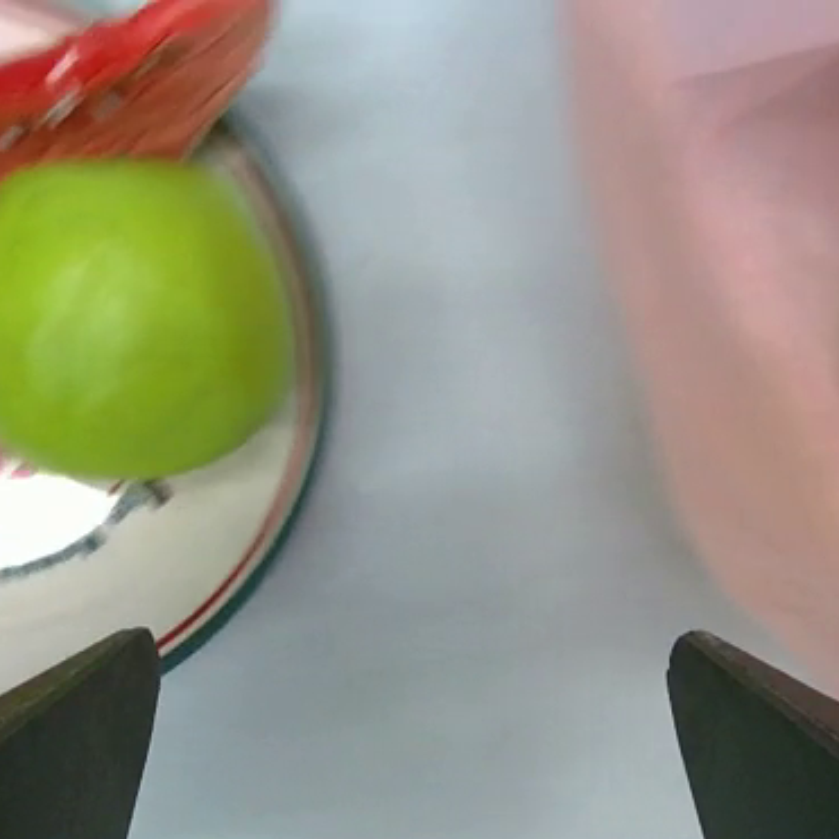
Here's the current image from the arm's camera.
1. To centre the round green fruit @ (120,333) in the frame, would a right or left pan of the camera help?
Left
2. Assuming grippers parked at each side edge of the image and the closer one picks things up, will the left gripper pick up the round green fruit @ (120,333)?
Yes
